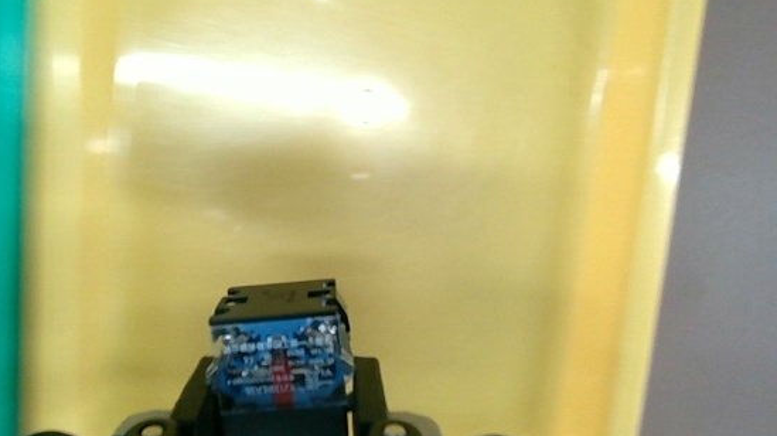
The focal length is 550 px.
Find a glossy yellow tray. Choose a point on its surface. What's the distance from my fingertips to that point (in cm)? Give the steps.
Where the fingertips would meet: pixel (291, 391), depth ≈ 16.4 cm
Glossy yellow tray: pixel (395, 72), depth ≈ 24.6 cm
Forward = object depth − fingertip depth = 24.6 − 16.4 = 8.2 cm
Right of the fingertips ≈ 4.1 cm
Down from the fingertips ≈ -11.3 cm
Distance = √(forward² + right² + down²) = √(8.2² + 4.1² + (-11.3)²) = 14.6 cm
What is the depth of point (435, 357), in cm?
26.3
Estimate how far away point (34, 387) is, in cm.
22.7
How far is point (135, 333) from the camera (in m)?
0.249
